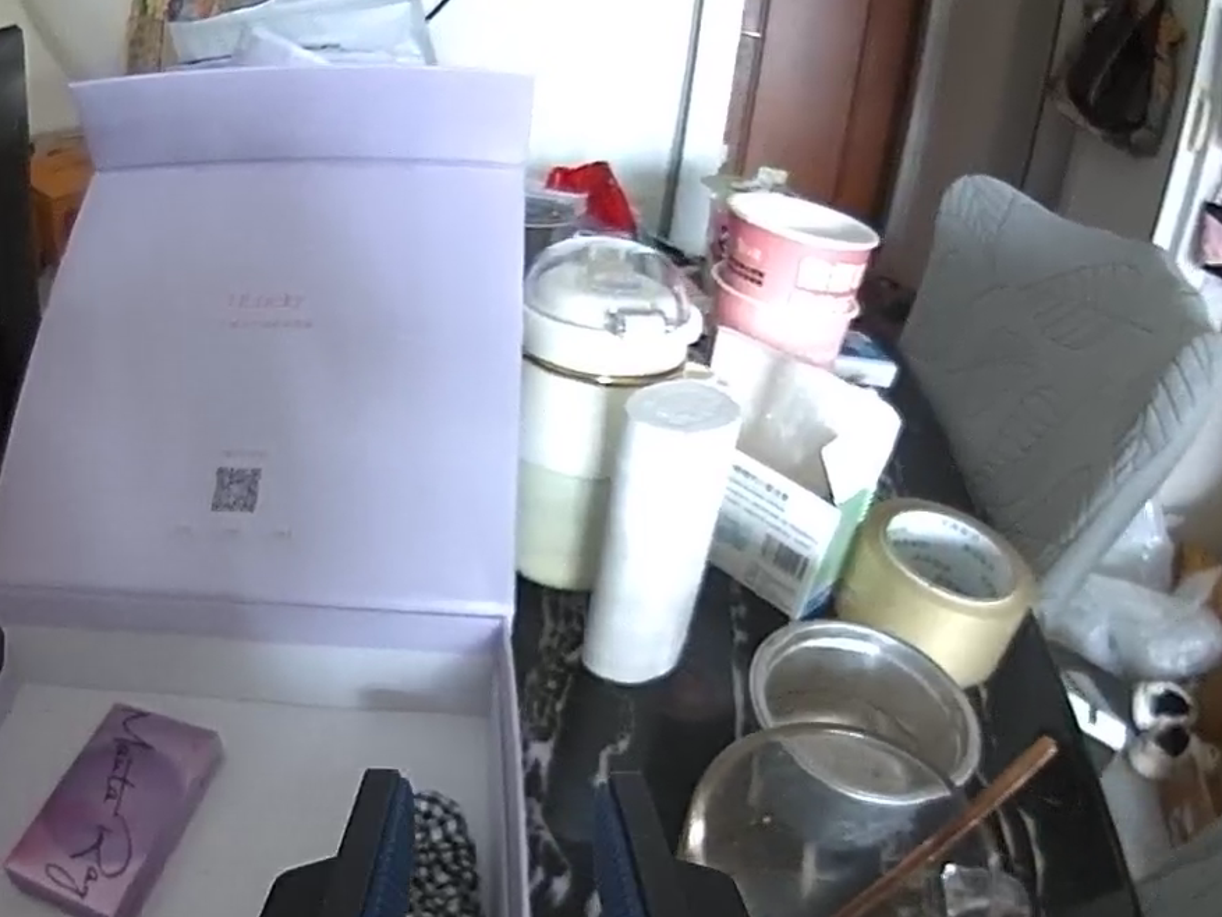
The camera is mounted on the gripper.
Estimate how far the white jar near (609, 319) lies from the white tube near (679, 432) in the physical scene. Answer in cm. Estimated: 6.4 cm.
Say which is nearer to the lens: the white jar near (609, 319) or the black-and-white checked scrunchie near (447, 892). The black-and-white checked scrunchie sits closer.
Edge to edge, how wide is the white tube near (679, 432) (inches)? 1.7 in
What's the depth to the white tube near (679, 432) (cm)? I'd estimate 31.2 cm.
